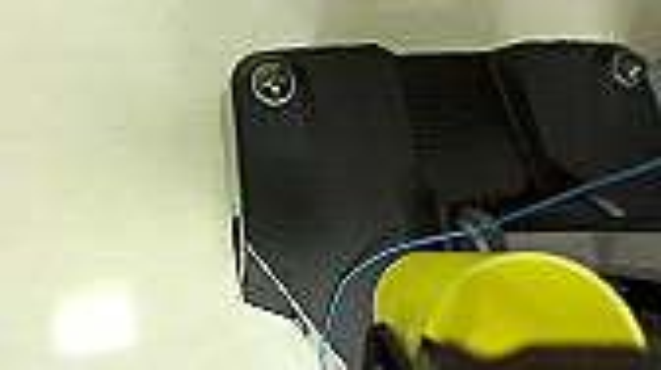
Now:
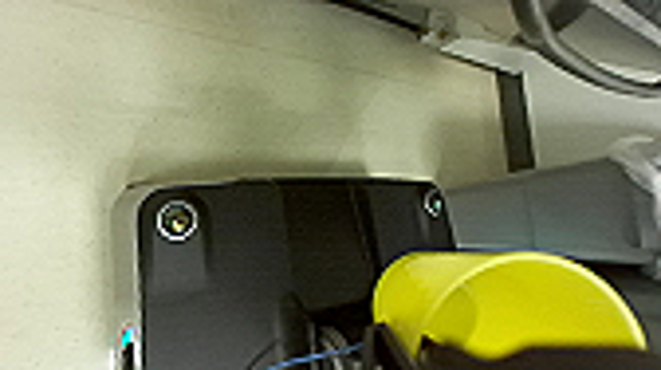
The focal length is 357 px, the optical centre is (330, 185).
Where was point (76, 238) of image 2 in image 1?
[203, 149]
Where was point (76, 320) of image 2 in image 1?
[209, 227]
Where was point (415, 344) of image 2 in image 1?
on the gripper
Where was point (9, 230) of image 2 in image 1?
[151, 142]
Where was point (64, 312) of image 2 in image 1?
[198, 219]
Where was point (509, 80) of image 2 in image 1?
out of view
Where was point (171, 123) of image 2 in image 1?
[281, 33]
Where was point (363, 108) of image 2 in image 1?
out of view
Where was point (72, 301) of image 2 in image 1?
[204, 208]
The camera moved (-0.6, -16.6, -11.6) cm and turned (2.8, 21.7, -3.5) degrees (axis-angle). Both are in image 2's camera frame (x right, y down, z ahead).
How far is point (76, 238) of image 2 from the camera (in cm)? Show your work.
Same point in image 1: (203, 149)
Lens distortion: small
Without the rotation = (203, 149) rotated by (-2.8, -21.7, 3.5) degrees = (21, 146)
Shift in y = 146 - 238 = -92 px
Pixels from centre = 146 - 185 = -39 px
Depth = (focal length * move down - pixels from centre * move ahead) / shift = (357 * (-16.6) - (-39) * (-11.6)) / (-92) = (-5926.2 - 452.4) / (-92) = -6378.6 / (-92) = 69.3 cm
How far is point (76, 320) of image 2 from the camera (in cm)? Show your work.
Same point in image 1: (209, 227)
Lens distortion: small
Without the rotation = (209, 227) rotated by (-2.8, -21.7, 3.5) degrees = (20, 243)
Shift in y = 243 - 320 = -77 px
Pixels from centre = 243 - 185 = 58 px
Depth = (focal length * move down - pixels from centre * move ahead) / shift = (357 * (-16.6) - 58 * (-11.6)) / (-77) = (-5926.2 - (-672.8)) / (-77) = -5253.4 / (-77) = 68.2 cm
